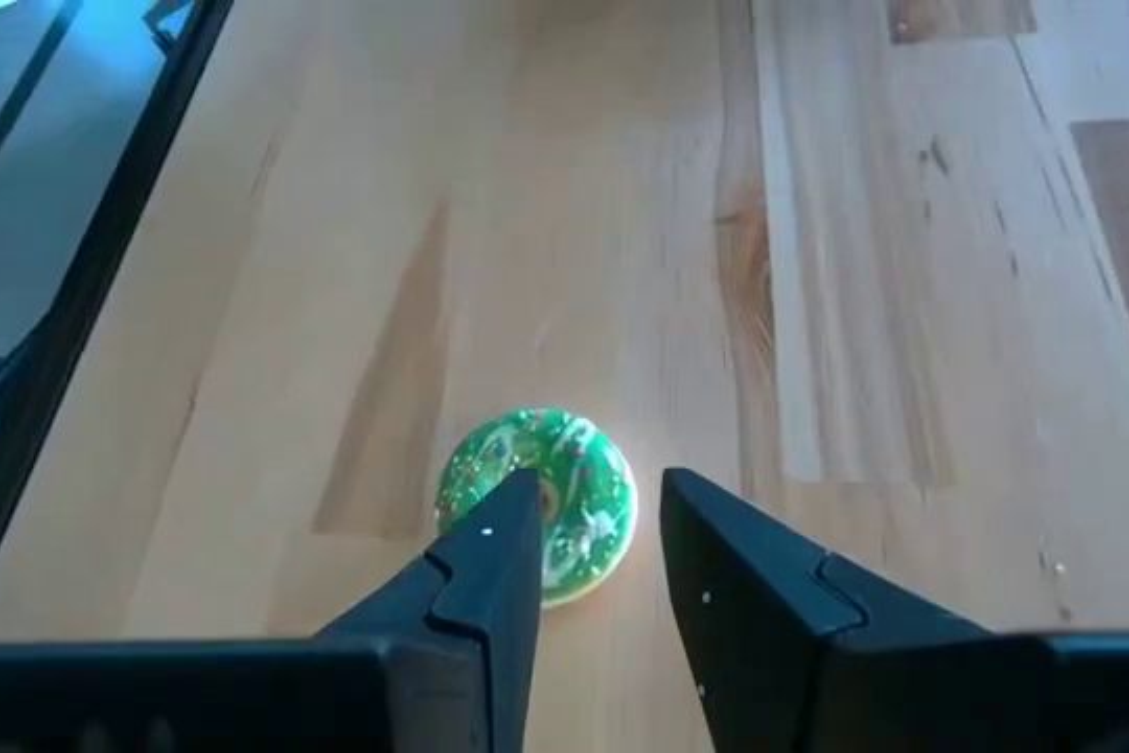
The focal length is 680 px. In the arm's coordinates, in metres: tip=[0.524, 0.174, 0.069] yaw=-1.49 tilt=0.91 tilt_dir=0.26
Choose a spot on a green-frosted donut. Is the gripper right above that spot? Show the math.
Green-frosted donut: at (588, 494)
Spot straight below the gripper: (651, 587)
Error right in the image ≈ -0.012 m
Error up in the image ≈ 0.018 m
Image right, in the arm's axes = (cos(yaw), sin(yaw)) = (cos(-1.49), sin(-1.49)) = (0.081, -0.997)
Image up, in the arm's axes = (-sin(yaw), cos(yaw)) = (0.997, 0.081)
Move = error right * image right + error up * image up = -0.012 * (0.081, -0.997) + 0.018 * (0.997, 0.081) = (0.017, 0.013) m
Target = tip + move = (0.524, 0.174) + (0.017, 0.013) = (0.541, 0.187) m
Length of the move = sqrt(0.017^2 + 0.013^2) = 0.021 m
Lined up (within 0.02 m)? 0.021 >= 0.02, so no
